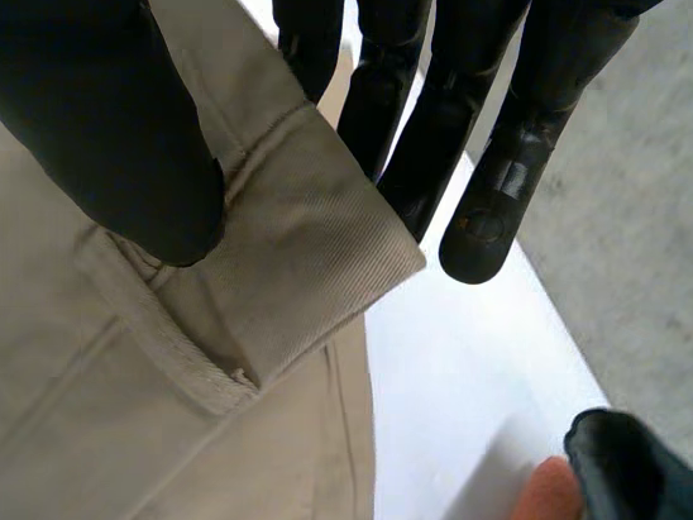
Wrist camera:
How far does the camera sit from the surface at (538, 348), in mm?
Approx. 556 mm.
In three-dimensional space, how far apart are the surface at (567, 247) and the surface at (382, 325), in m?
Approx. 0.351 m.
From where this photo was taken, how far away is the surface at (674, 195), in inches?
Approx. 21.7 in.
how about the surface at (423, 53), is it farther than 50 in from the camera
No.
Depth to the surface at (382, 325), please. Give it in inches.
Approx. 15.0 in.
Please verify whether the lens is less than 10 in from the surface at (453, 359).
No.
